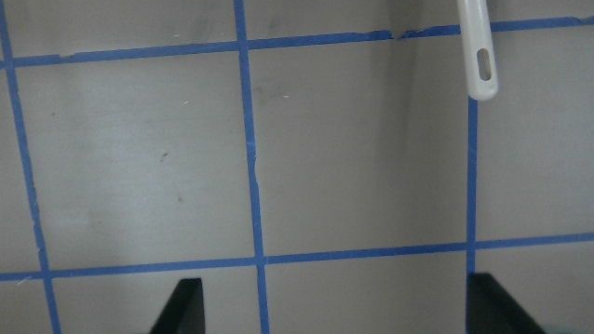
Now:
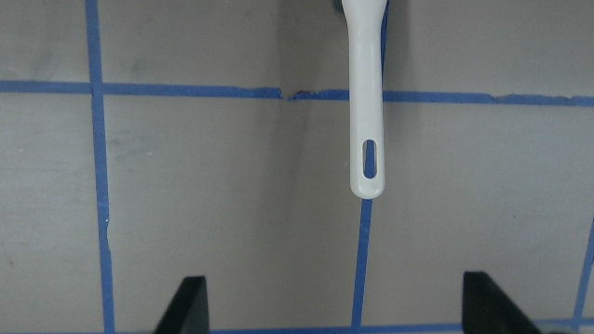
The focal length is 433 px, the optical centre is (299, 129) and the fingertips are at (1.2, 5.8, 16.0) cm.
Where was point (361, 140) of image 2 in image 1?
[475, 49]
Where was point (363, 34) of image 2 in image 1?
out of view
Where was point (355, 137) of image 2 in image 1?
[469, 48]
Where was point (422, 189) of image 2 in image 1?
[521, 107]
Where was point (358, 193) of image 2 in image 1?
[476, 96]
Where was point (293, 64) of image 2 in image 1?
[400, 8]
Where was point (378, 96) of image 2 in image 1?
[485, 12]
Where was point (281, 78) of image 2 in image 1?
[391, 21]
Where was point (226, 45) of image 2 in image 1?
out of view
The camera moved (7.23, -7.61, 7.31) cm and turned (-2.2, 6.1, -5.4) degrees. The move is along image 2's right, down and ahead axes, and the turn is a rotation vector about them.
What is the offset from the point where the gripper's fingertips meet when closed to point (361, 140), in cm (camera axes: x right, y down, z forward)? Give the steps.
Match in image 1: (475, 49)
Lens distortion: small
Without the rotation = (475, 49) rotated by (2.2, -6.1, 5.4) degrees = (432, 49)
Disparity in y = 49 - 140 = -91 px
Pixels from centre = 49 - 129 = -80 px
Depth = (focal length * move down - pixels from centre * move ahead) / disparity = (433 * (-7.61) - (-80) * 7.31) / (-91) = (-3295.13 - (-584.8)) / (-91) = -2710.33 / (-91) = 29.8 cm
Right of the camera = (x - centre x) * depth / focal length = (361 - 299) * 29.8 / 433 = 4.3 cm
Down from the camera = (y - centre y) * depth / focal length = (140 - 129) * 29.8 / 433 = 0.8 cm
Offset = (right, down, depth) - fingertips = (4.3, 0.8, 29.8) - (1.2, 5.8, 16.0) = (3.1, -5.0, 13.8) cm
Would the fingertips close on that exact spot? no
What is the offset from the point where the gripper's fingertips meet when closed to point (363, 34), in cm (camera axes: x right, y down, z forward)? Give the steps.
Match in image 1: out of view, so can't triangulate
Depth by eye ~ 31.1 cm
Right of the camera = (x - centre x) * depth / focal length = (363 - 299) * 31.1 / 433 = 4.6 cm
Down from the camera = (y - centre y) * depth / focal length = (34 - 129) * 31.1 / 433 = -6.8 cm
Offset = (right, down, depth) - fingertips = (4.6, -6.8, 31.1) - (1.2, 5.8, 16.0) = (3.4, -12.6, 15.1) cm
Would the fingertips close on that exact spot? no
